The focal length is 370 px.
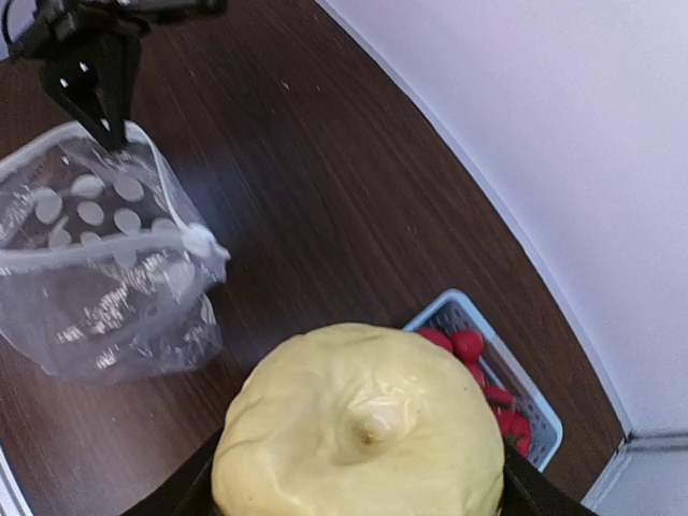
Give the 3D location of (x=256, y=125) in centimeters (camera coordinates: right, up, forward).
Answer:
(-12.6, 17.7, 46.3)

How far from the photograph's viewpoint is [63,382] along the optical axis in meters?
0.283

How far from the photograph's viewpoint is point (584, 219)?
0.410m

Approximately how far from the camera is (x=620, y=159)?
33.6 cm

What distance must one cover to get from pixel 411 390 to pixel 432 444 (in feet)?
0.040

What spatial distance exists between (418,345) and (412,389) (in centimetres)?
1.2

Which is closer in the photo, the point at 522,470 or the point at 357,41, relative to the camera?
the point at 522,470

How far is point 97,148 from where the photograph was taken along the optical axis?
20.9 cm

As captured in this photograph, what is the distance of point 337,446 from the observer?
6.4cm

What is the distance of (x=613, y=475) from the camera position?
392 mm

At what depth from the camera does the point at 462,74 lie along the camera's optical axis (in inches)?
18.72

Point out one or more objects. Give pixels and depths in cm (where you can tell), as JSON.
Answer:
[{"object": "yellow fruit", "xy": [360, 426], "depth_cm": 6.9}, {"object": "table", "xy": [324, 161], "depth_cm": 46.5}, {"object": "dotted bag", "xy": [96, 268]}]

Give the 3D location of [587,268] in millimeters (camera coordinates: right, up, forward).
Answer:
(330, -17, 432)

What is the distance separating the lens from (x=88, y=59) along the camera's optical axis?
0.518 feet

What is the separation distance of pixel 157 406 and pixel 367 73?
0.568 meters

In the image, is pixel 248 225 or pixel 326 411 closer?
pixel 326 411

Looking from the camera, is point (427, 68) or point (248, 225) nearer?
point (248, 225)

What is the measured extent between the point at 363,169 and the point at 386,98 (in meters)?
0.160
